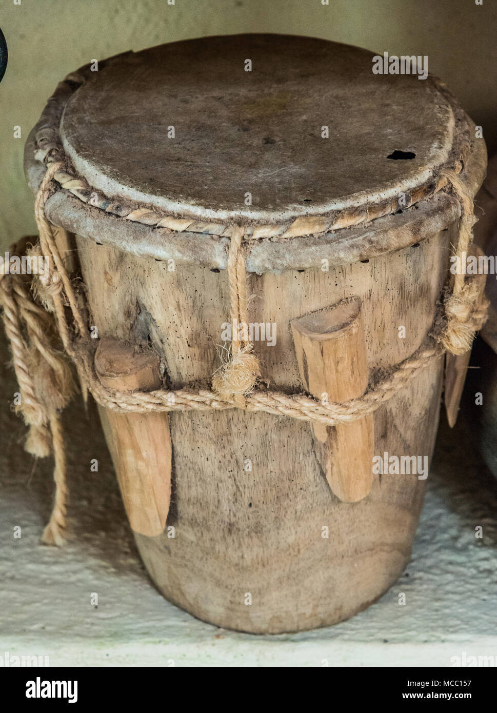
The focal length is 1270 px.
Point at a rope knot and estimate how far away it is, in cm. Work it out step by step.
Pixel: (237, 376)
Edge pixels: (222, 399), (252, 345)
Span in the image = sqrt((252 - 222)^2 + (399 - 345)^2) = 62 px
Actual span ≈ 3.8 cm
Distance from the camera = focal length * actual span / span in the image = 1270 * 3.8 / 62 = 77.8 cm
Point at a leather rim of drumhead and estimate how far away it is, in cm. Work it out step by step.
Pixel: (253, 230)
Edge pixels: (25, 170), (474, 191)
Span in the image = sqrt((474 - 25)^2 + (191 - 170)^2) = 449 px
Actual span ≈ 27.7 cm
Distance from the camera = focal length * actual span / span in the image = 1270 * 27.7 / 449 = 78.3 cm
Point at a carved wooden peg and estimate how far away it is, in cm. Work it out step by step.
Pixel: (341, 383)
Edge pixels: (326, 309), (352, 501)
Span in the image = sqrt((352 - 326)^2 + (501 - 309)^2) = 194 px
Actual span ≈ 12.1 cm
Distance from the camera = focal length * actual span / span in the image = 1270 * 12.1 / 194 = 79.2 cm
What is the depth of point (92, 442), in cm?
114.3
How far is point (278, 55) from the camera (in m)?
0.943
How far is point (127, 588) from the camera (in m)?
1.001
